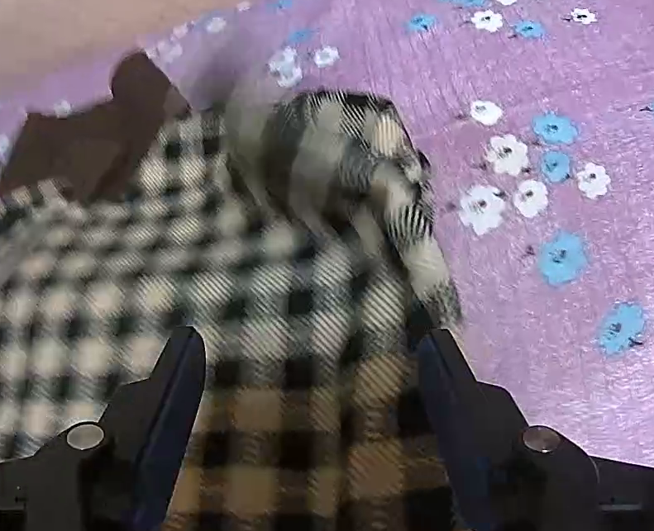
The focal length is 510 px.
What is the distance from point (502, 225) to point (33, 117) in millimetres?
355

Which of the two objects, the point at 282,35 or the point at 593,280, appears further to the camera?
the point at 282,35

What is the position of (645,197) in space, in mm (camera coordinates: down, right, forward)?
(-27, 147, 199)

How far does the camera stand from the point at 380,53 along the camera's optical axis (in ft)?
1.042

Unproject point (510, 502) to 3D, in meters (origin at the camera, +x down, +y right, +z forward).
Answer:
(0.038, 0.029, 0.070)

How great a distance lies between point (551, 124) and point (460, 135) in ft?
0.165

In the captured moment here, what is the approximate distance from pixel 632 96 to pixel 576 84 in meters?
0.034

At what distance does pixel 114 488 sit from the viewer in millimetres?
69

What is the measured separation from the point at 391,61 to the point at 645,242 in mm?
198

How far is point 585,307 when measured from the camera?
182 millimetres

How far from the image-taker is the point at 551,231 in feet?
0.676

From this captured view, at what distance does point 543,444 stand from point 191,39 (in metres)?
0.453

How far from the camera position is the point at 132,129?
306 mm

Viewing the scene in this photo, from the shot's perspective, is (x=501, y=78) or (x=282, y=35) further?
(x=282, y=35)

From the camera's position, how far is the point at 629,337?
0.168 m

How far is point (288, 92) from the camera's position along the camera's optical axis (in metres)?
0.320

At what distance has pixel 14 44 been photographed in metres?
0.476

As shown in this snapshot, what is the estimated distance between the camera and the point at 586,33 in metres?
0.275

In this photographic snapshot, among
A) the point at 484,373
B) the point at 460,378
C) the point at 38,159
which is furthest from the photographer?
the point at 38,159

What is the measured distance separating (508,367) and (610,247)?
0.229 feet

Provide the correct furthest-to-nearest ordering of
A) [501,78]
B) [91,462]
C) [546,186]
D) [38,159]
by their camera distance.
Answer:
1. [38,159]
2. [501,78]
3. [546,186]
4. [91,462]

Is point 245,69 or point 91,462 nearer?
point 91,462

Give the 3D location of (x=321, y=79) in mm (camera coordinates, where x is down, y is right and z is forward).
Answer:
(-121, -3, 317)
